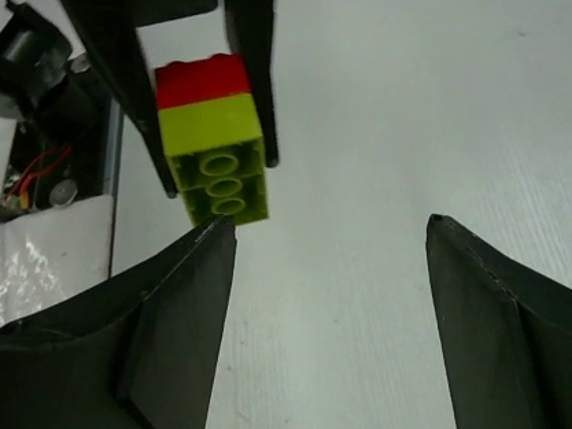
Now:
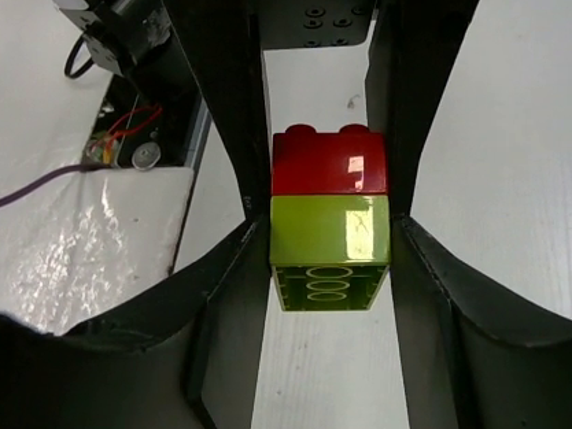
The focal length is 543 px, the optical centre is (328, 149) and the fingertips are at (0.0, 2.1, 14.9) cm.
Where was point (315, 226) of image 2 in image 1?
[197, 124]
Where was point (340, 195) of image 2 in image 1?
[214, 99]
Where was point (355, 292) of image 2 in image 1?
[251, 195]
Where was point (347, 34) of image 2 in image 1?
[202, 1]
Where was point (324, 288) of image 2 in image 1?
[222, 193]
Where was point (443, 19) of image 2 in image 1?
out of view
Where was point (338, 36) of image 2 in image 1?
[195, 3]
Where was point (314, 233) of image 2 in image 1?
[197, 129]
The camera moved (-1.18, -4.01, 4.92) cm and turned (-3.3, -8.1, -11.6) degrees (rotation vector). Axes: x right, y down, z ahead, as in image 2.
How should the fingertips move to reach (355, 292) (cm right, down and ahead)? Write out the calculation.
In image 1: (251, 195)
Lens distortion: small
With the camera's turn undone = (251, 195) rotated by (3.3, 8.1, 11.6) degrees = (323, 155)
Shift in y = 155 - 292 = -137 px
Pixels from centre = 155 - 149 = 6 px
Depth = (focal length * move down - pixels from centre * move ahead) / shift = (543 * (-4.01) - 6 * 4.92) / (-137) = (-2177.43 - 29.52) / (-137) = -2206.95 / (-137) = 16.1 cm
Right of the camera = (x - centre x) * depth / focal length = (355 - 328) * 16.1 / 543 = 0.8 cm
Down from the camera = (y - centre y) * depth / focal length = (292 - 149) * 16.1 / 543 = 4.2 cm
Offset = (right, down, depth) - fingertips = (0.8, 4.2, 16.1) - (0.0, 2.1, 14.9) = (0.8, 2.1, 1.2) cm
Would closing now pinch that exact spot? no
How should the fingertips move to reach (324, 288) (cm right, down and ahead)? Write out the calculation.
In image 1: (222, 193)
Lens distortion: small
With the camera's turn undone = (222, 193) rotated by (3.3, 8.1, 11.6) degrees = (296, 147)
Shift in y = 147 - 288 = -141 px
Pixels from centre = 147 - 149 = -2 px
Depth = (focal length * move down - pixels from centre * move ahead) / shift = (543 * (-4.01) - (-2) * 4.92) / (-141) = (-2177.43 - (-9.84)) / (-141) = -2167.59 / (-141) = 15.4 cm
Right of the camera = (x - centre x) * depth / focal length = (324 - 328) * 15.4 / 543 = -0.1 cm
Down from the camera = (y - centre y) * depth / focal length = (288 - 149) * 15.4 / 543 = 3.9 cm
Offset = (right, down, depth) - fingertips = (-0.1, 3.9, 15.4) - (0.0, 2.1, 14.9) = (-0.1, 1.8, 0.5) cm
Would closing now pinch that exact spot? maybe
